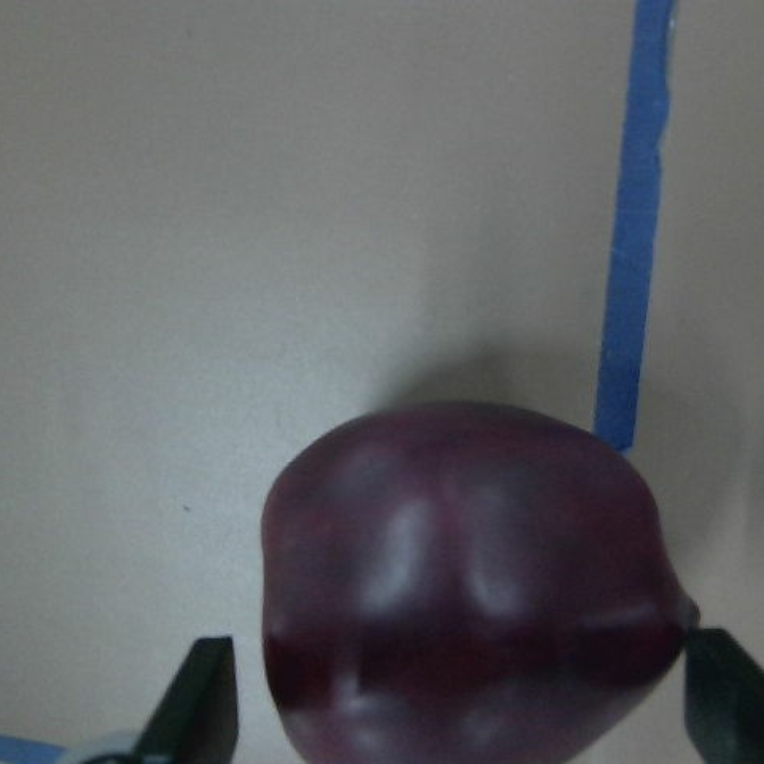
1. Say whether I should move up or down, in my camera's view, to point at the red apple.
Up
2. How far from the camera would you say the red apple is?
Approx. 13.3 centimeters
